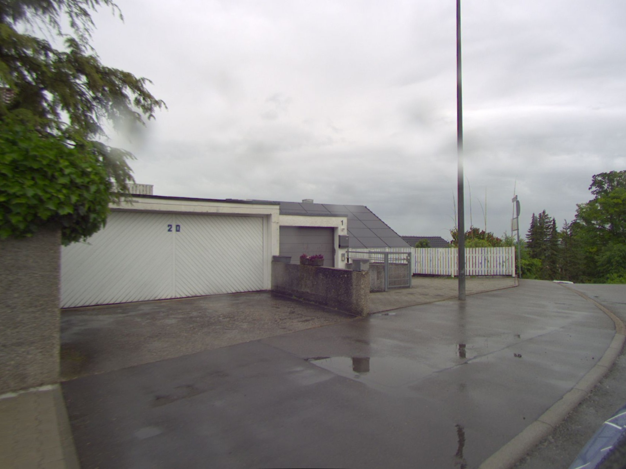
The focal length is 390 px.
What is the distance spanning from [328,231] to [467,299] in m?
5.36

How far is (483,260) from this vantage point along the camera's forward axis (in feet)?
49.4

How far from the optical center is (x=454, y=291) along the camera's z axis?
10.2 m

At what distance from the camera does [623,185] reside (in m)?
74.5

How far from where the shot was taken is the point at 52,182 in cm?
372

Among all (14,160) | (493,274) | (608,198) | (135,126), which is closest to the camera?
(14,160)

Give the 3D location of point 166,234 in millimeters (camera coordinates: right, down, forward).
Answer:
(-3488, -7, 9175)

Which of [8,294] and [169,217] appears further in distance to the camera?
[169,217]

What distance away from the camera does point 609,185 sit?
266 ft

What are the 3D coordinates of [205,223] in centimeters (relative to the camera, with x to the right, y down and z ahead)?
(-272, -26, 979)

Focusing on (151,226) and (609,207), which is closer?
(151,226)

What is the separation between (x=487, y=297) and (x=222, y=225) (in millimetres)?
6655

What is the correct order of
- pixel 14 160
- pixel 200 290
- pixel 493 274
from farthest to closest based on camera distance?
pixel 493 274 > pixel 200 290 > pixel 14 160

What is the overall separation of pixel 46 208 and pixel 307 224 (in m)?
8.94

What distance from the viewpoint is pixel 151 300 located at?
8853 mm

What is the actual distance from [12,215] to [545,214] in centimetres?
8145

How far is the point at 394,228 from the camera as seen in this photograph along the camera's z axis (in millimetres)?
24330

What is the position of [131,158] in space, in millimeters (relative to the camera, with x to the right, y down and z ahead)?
(-2216, -900, 4686)

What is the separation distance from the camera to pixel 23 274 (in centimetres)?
368

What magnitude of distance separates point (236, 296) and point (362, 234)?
42.9ft

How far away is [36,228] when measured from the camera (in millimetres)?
3699

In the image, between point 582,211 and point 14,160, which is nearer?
point 14,160

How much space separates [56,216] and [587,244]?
9442cm
